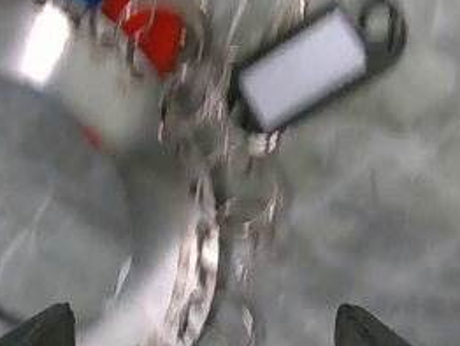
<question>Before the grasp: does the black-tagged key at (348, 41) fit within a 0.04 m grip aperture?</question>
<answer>yes</answer>
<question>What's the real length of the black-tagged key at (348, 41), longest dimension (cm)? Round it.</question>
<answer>5</answer>
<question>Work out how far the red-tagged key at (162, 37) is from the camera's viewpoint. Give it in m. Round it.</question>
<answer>0.18</answer>
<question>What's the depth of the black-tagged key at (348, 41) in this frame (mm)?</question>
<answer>165</answer>
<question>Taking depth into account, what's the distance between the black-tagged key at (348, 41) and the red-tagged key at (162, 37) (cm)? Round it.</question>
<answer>5</answer>
